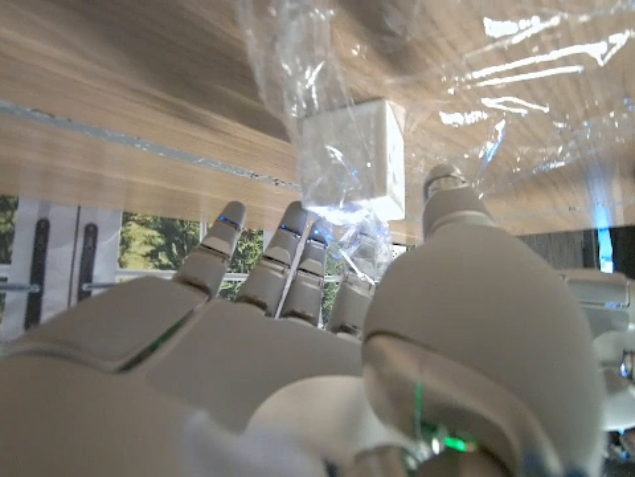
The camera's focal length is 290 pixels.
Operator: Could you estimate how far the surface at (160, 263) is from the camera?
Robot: 18.6 in
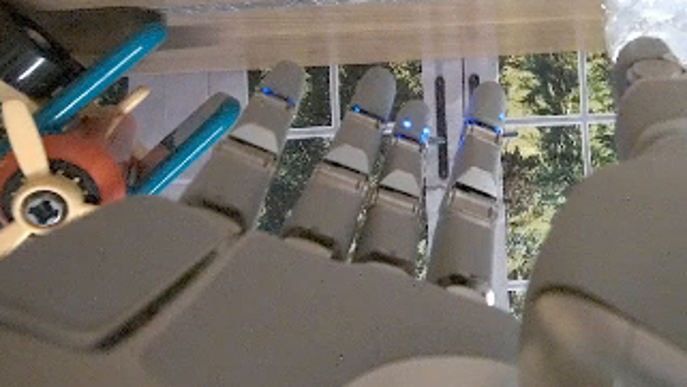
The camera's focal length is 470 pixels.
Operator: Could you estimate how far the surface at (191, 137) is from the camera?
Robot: 16.4 in
